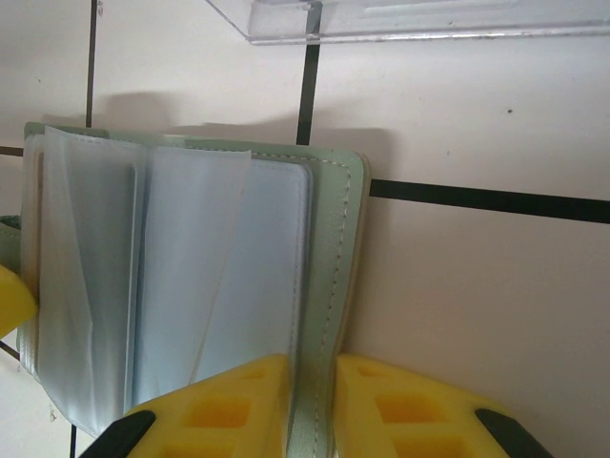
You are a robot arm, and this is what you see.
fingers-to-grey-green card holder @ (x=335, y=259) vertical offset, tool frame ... 0.030 metres up.
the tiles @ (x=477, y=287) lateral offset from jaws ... 0.032 metres right.
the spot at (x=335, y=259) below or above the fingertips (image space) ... Above.
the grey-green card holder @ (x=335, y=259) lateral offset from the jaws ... 0.005 metres right.
